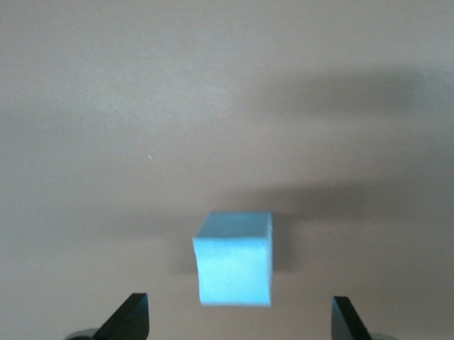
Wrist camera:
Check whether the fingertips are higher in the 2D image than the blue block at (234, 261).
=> no
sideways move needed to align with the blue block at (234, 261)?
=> 10 mm to the left
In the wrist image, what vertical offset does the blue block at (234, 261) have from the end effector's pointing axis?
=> 4 mm up
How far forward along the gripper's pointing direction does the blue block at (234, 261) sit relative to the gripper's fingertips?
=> 81 mm
